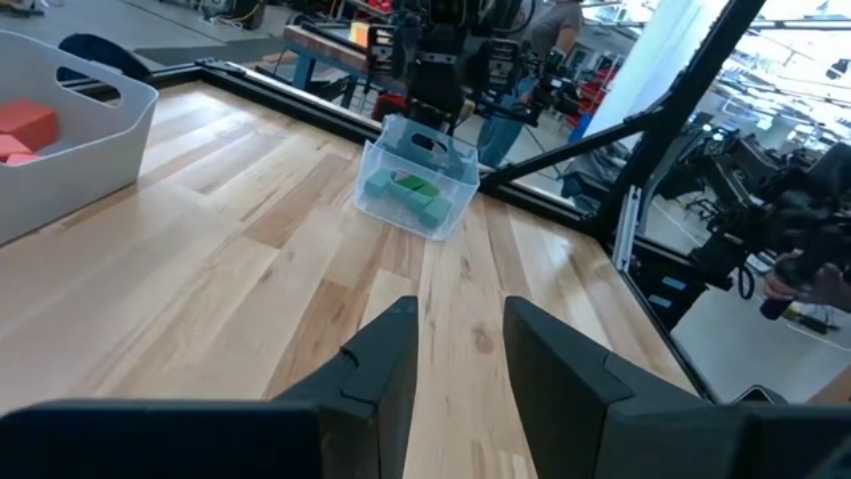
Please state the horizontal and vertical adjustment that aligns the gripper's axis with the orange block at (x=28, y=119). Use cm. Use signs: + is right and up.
-33.8, 3.2
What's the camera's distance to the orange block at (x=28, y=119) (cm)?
34.8
